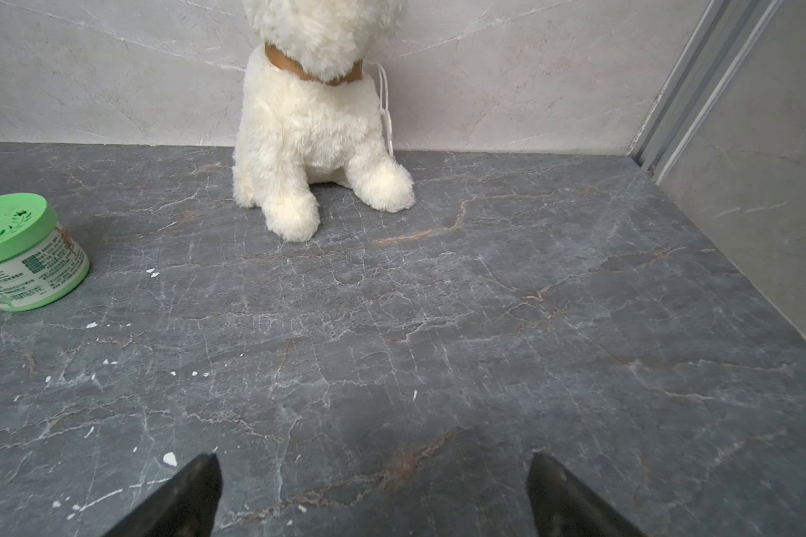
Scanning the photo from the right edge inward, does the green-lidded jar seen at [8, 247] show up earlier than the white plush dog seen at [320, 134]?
no
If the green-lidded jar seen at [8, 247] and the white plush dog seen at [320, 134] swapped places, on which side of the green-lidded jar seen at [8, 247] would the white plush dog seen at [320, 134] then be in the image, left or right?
left
